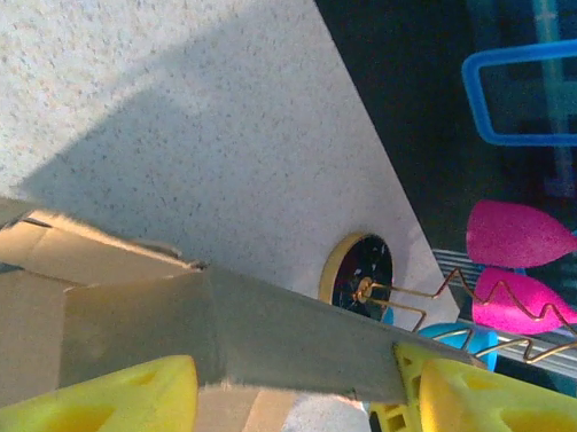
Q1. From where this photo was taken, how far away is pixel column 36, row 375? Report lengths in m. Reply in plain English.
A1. In camera coordinates, pixel column 36, row 375 has a depth of 0.329 metres.

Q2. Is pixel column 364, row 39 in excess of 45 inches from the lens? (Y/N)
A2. N

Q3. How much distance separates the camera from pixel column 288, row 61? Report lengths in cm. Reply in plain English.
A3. The camera is separated from pixel column 288, row 61 by 48.4 centimetres.

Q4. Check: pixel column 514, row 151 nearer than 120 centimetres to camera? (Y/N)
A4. Y

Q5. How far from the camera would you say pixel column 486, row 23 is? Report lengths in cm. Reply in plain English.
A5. Along the camera's viewing axis, pixel column 486, row 23 is 42.2 centimetres out.

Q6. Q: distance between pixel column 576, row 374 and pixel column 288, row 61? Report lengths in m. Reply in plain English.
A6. Between pixel column 576, row 374 and pixel column 288, row 61, the distance is 0.776 metres.

